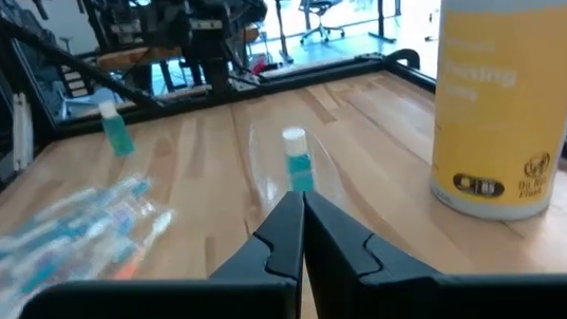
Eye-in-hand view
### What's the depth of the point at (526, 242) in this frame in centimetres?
30 cm

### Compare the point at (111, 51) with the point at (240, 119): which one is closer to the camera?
The point at (240, 119)

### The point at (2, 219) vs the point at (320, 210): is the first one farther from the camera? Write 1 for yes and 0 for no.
1

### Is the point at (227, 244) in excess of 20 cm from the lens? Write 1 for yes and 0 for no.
1

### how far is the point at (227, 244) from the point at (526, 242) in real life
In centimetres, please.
27 cm

